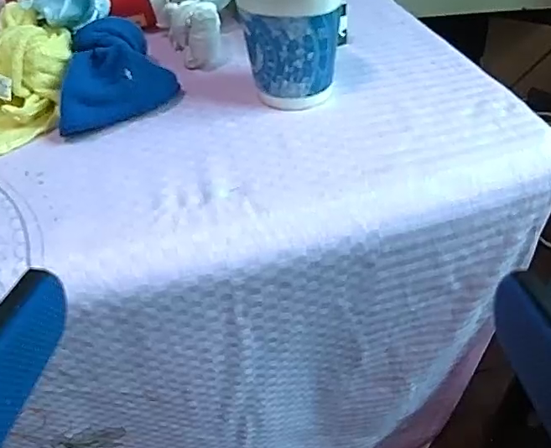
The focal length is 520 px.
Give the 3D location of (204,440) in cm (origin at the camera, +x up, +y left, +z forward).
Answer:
(-17.2, 5.4, 37.5)

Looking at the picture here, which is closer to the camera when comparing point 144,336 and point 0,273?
point 0,273

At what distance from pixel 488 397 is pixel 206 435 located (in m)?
0.428

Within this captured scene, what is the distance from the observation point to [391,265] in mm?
286

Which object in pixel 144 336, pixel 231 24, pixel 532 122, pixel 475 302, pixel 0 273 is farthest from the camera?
pixel 231 24

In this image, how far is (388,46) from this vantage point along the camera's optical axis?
0.389 m

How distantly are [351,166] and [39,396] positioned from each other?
241mm

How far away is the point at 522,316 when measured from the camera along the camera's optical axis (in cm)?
9.9

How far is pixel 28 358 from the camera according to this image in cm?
9.6

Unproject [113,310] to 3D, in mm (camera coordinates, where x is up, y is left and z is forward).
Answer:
(-47, 82, 253)

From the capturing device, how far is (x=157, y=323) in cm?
26.7

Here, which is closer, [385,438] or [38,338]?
[38,338]

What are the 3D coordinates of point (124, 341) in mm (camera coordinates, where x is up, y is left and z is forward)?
(-67, 82, 271)

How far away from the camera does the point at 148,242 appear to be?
0.252m

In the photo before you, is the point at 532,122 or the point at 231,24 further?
the point at 231,24

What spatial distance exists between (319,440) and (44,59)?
0.389m

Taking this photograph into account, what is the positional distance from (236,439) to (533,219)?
273mm

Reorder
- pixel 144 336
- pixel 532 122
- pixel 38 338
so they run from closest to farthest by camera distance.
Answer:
pixel 38 338, pixel 144 336, pixel 532 122

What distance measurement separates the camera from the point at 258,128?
31.7cm

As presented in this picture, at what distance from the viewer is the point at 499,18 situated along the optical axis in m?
1.000

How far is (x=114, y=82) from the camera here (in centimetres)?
31.3

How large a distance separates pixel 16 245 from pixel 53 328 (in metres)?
0.166

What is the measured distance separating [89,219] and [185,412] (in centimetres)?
15.6
